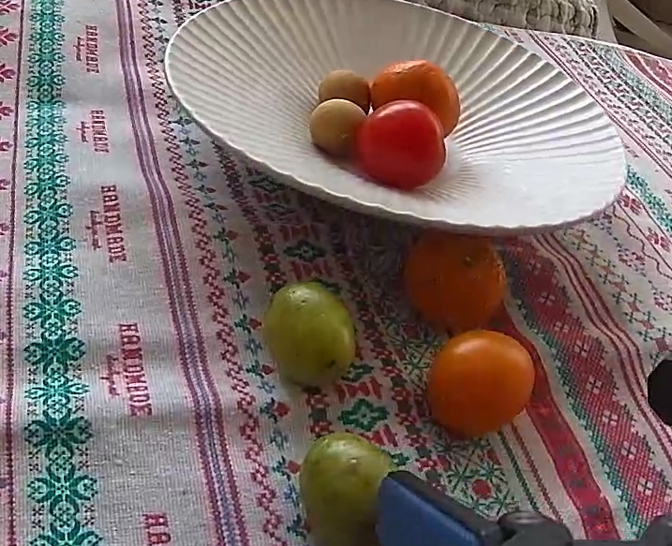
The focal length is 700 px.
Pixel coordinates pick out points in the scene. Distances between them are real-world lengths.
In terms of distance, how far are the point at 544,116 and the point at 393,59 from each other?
3.45 inches

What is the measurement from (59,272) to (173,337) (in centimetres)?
4.8

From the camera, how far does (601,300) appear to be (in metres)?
0.279

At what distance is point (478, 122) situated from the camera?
1.136 feet

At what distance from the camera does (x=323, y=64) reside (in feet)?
1.159

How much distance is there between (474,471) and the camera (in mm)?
209

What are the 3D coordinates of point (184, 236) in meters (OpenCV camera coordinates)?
(-0.055, -0.013, 0.249)

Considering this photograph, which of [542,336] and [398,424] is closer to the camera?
[398,424]

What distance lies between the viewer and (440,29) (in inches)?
15.01

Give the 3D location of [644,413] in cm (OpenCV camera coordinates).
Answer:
(11.9, 4.9, 24.2)

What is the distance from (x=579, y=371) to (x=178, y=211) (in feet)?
0.534

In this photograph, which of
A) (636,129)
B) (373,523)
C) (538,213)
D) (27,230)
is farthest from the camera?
(636,129)

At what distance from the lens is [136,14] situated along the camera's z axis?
14.45 inches

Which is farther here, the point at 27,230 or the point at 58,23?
the point at 58,23

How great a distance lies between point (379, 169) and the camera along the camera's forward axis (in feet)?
0.948

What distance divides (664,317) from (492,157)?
0.110 metres

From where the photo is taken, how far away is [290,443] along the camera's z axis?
7.94 inches

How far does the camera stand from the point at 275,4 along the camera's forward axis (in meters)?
0.356

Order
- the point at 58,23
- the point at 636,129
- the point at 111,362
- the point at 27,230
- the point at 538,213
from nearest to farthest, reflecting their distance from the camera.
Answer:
the point at 111,362
the point at 27,230
the point at 538,213
the point at 58,23
the point at 636,129

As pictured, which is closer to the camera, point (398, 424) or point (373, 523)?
point (373, 523)

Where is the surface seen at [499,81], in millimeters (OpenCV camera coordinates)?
(91, -101, 361)

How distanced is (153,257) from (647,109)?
1.311 feet

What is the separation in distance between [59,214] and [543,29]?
1.492ft
